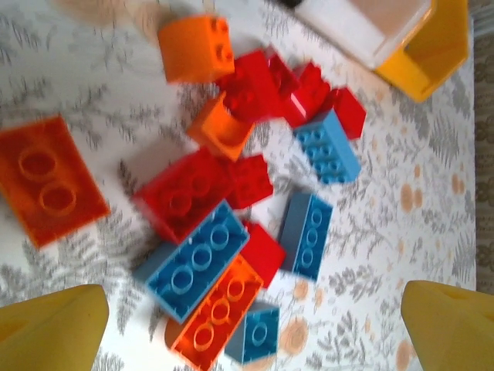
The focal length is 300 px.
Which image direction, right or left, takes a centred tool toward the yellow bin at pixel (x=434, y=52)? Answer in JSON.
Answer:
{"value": "right"}
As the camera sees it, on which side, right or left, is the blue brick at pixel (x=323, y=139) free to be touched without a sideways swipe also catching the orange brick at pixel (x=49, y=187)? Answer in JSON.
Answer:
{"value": "right"}
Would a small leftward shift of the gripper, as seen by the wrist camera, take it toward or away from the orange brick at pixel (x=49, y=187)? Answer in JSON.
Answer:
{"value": "toward"}
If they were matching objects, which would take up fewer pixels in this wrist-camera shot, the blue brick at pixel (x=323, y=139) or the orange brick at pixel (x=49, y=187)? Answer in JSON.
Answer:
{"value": "the blue brick"}
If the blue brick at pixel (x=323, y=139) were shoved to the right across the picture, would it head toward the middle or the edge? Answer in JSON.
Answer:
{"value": "the edge"}
